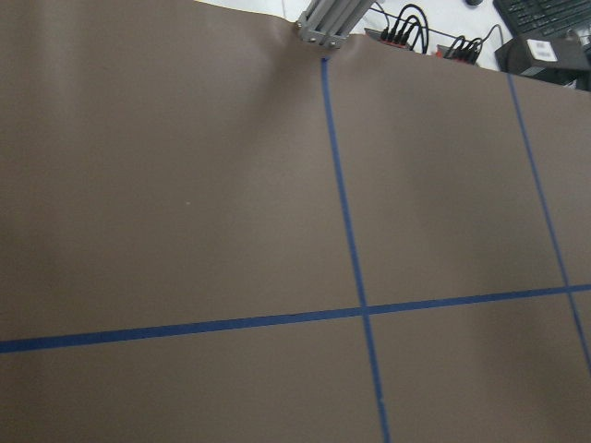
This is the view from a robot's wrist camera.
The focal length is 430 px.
the depth at the spot at (61, 41) (m)? A rough figure will do. Reply in plain English.
Its depth is about 0.46 metres.
the depth at the spot at (549, 59) (m)? A rough figure will do. Reply in plain English.
Its depth is about 0.93 metres.
the depth at the spot at (11, 250) (m)? A rough figure will do. Reply in plain English.
Its depth is about 0.39 metres.
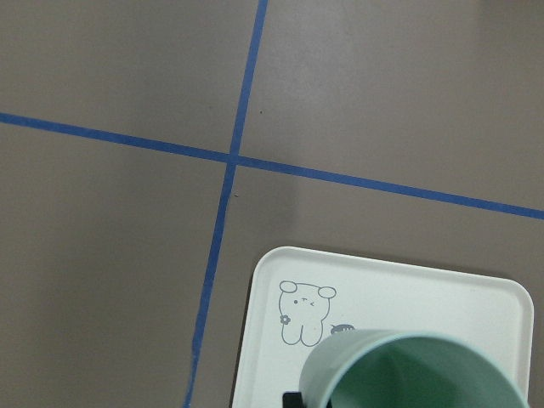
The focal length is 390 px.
the depth at the spot at (228, 266) (m)? A rough figure will do. Reply in plain English.
Its depth is about 0.40 metres.
the depth at the spot at (284, 222) (m)? A rough figure will do. Reply in plain English.
Its depth is about 0.41 metres.
the depth at the spot at (108, 240) (m)? A rough figure will do. Reply in plain English.
Its depth is about 0.39 metres.
